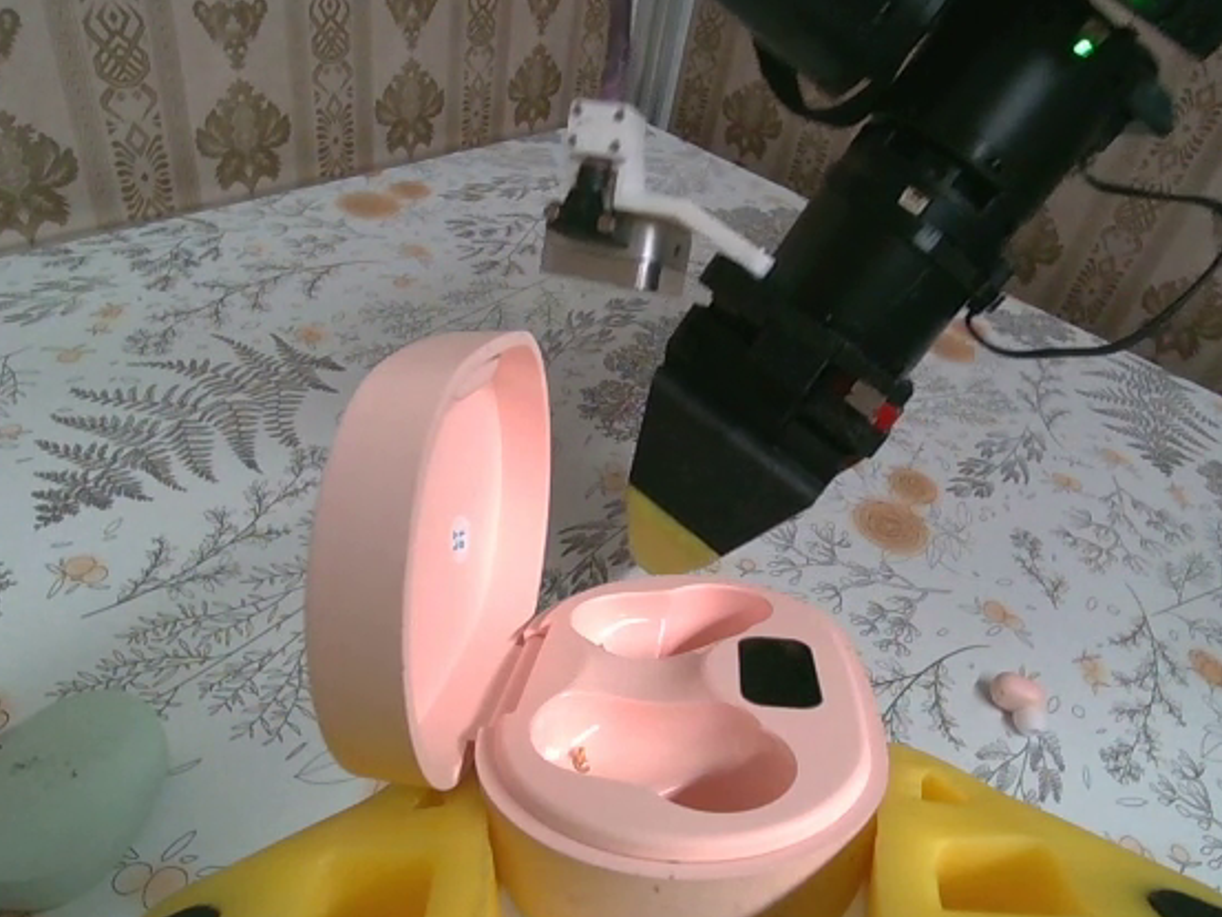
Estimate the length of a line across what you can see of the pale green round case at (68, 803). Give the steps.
Actual size ≈ 4.7 cm
Edge pixels: (5, 740), (122, 857)
Size in the image = √((122 - 5)² + (857 - 740)²) = 165 px
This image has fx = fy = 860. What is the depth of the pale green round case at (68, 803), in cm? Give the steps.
Distance from the camera = focal length · actual size / size in the image = 860 · 4.7 / 165 = 24.5 cm
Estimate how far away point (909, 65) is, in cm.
24.1
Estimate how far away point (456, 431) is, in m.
0.094
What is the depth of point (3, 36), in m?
0.440
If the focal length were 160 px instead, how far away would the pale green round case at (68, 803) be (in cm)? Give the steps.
Distance from the camera = focal length · actual size / size in the image = 160 · 4.7 / 165 = 4.6 cm
